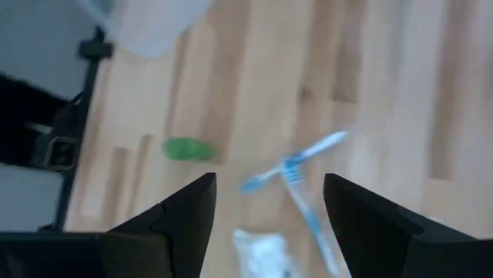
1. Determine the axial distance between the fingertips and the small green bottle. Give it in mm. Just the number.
155
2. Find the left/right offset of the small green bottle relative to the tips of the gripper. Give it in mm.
left: 80
